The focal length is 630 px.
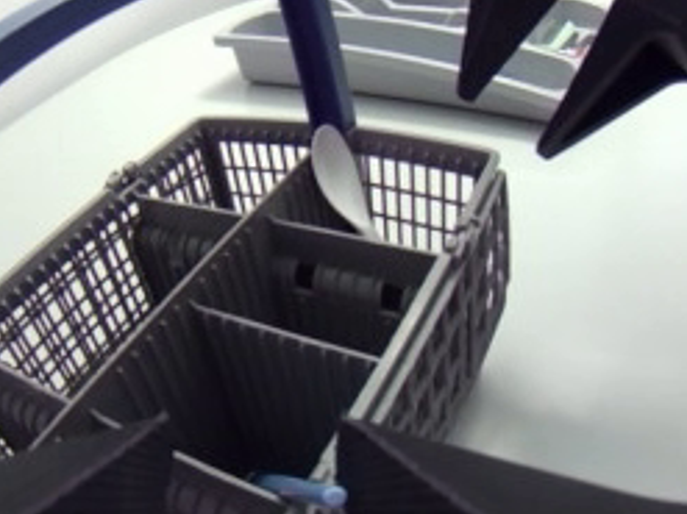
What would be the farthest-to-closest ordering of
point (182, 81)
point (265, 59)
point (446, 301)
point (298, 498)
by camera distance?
point (182, 81), point (265, 59), point (446, 301), point (298, 498)

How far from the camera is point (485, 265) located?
0.232 metres

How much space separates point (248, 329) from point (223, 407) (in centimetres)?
4.3

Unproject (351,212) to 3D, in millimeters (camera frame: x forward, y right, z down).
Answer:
(263, 4, -19)

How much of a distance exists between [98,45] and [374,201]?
668 millimetres

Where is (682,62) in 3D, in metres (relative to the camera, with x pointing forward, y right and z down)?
(0.223, 0.141, -0.079)

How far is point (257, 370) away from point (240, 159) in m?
0.132

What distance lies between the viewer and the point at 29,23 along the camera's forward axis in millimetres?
116

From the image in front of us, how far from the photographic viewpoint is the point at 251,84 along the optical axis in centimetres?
63.1

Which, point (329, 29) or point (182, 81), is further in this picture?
point (182, 81)

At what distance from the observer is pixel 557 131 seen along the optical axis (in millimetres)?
244

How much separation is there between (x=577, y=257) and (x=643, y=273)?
43 mm

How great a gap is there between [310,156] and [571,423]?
17.0 cm

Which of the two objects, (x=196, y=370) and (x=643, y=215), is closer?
(x=196, y=370)

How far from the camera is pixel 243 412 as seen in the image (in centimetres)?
22.6

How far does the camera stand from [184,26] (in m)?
0.850

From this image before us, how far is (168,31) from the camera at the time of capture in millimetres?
843

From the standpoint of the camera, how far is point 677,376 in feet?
0.940

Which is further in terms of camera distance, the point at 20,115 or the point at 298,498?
the point at 20,115

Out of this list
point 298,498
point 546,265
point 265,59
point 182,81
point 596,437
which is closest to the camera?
point 298,498

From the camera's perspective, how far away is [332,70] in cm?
24.7

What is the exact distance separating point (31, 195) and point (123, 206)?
1.016 ft

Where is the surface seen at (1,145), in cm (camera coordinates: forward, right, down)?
(61.3, -37.2, -12.6)
